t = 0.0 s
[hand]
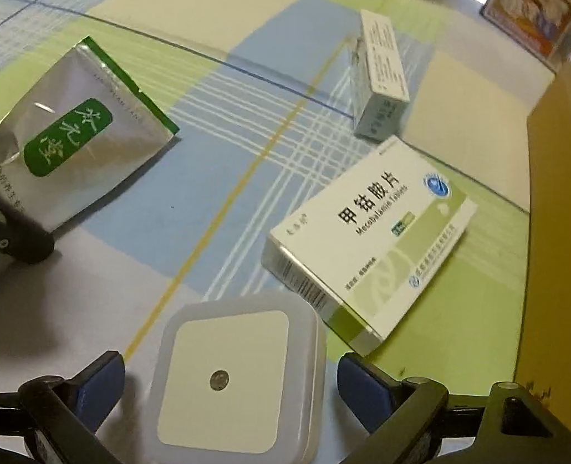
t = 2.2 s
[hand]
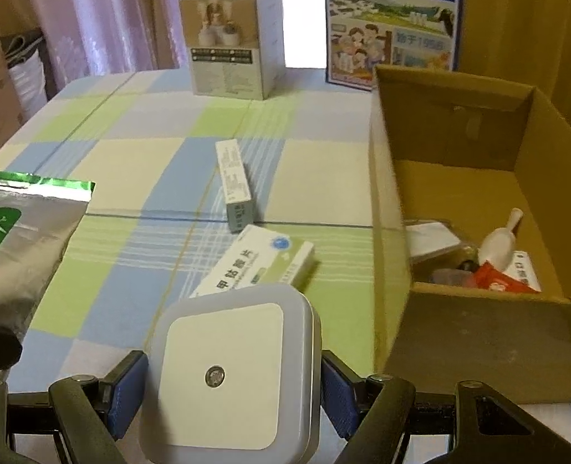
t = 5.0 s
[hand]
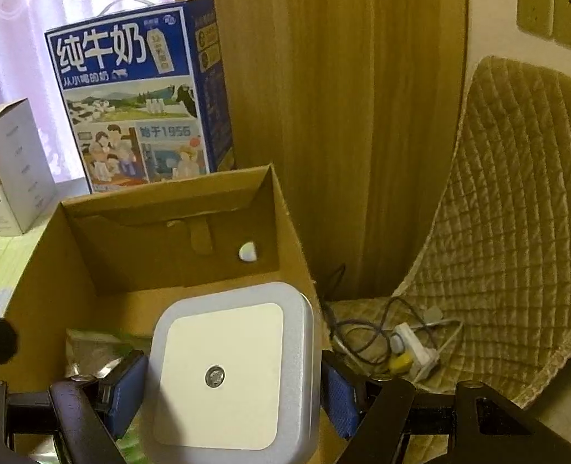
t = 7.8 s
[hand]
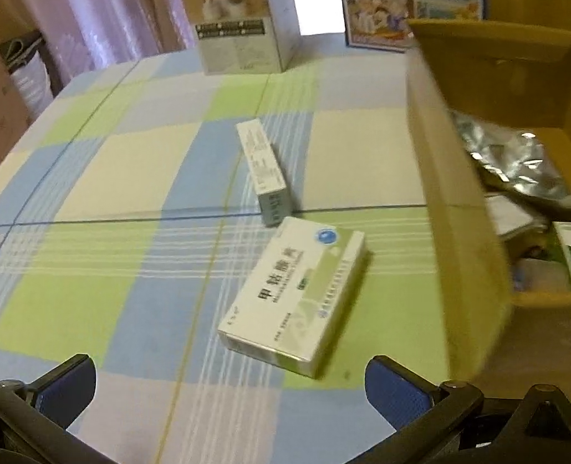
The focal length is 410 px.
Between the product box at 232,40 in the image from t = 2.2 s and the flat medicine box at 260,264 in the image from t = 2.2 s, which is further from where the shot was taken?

the product box

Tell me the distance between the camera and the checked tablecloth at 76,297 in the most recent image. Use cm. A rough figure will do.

35 centimeters

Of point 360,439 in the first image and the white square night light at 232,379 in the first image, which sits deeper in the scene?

point 360,439 in the first image

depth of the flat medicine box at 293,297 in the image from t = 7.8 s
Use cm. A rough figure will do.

29 centimeters

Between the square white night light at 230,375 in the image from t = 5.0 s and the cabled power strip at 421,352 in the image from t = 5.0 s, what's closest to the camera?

the square white night light

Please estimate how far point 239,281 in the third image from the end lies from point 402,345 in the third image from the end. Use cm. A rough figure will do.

16 centimeters

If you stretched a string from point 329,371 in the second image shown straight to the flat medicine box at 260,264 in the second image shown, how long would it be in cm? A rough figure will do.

25 centimeters

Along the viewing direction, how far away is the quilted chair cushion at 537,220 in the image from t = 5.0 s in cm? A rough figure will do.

52 centimeters

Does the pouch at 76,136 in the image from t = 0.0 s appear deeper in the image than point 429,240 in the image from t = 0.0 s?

nope

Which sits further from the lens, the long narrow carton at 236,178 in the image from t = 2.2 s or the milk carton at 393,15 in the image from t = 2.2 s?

the milk carton

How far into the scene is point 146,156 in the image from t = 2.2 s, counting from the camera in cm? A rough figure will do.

55 centimeters

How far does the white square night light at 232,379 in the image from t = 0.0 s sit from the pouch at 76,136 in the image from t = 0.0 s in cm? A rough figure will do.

14 centimeters

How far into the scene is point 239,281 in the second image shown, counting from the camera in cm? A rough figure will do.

35 centimeters

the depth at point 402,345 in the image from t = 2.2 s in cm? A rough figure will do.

23 centimeters

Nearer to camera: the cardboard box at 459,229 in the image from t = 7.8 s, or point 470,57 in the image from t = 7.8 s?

the cardboard box at 459,229 in the image from t = 7.8 s

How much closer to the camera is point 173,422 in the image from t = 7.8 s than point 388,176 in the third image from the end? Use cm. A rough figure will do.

4 centimeters

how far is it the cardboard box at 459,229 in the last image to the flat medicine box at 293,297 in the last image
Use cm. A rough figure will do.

12 centimeters

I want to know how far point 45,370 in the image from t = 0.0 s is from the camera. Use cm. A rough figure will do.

15 centimeters

